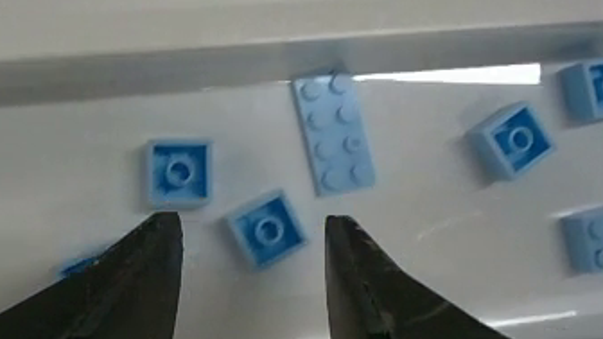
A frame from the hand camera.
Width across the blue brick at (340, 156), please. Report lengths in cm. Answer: About 1.6 centimetres across.
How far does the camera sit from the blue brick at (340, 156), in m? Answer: Around 0.186 metres.
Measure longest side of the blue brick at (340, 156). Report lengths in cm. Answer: I'd put the blue brick at (340, 156) at 3.1 centimetres.
